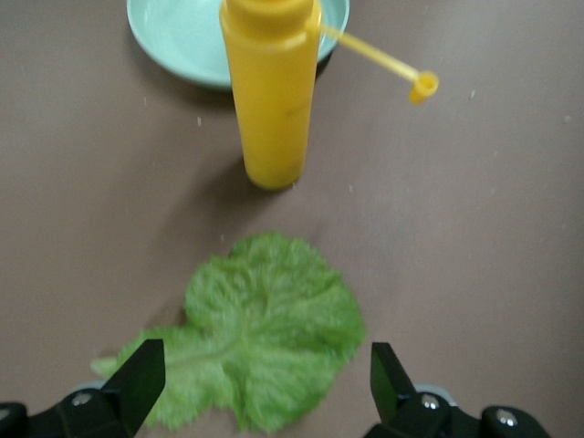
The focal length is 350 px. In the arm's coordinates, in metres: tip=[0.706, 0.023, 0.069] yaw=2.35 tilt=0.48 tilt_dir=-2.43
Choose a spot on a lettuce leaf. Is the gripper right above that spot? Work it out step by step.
Lettuce leaf: at (265, 329)
Where the gripper would land: (273, 350)
Gap right in the picture ≈ -0.004 m
Gap up in the picture ≈ 0.013 m
Picture right, in the arm's axes = (cos(yaw), sin(yaw)) = (cos(2.35), sin(2.35)) = (-0.703, 0.711)
Picture up, in the arm's axes = (-sin(yaw), cos(yaw)) = (-0.711, -0.703)
Move = gap right × picture right + gap up × picture up = -0.004 × (-0.703, 0.711) + 0.013 × (-0.711, -0.703) = (-0.006, -0.012) m
Goal = tip + move = (0.706, 0.023) + (-0.006, -0.012) = (0.700, 0.011) m
Distance to move = √((-0.006)² + (-0.012)²) = 0.013 m
Lined up (within 0.02 m)? 0.013 < 0.02, so yes
